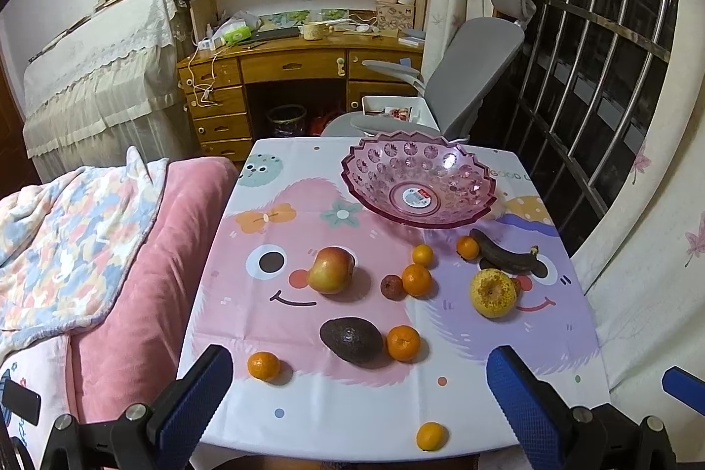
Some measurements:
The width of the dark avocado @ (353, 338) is 7 cm.
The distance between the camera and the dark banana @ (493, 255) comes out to 46 cm.
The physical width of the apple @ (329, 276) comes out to 5 cm.
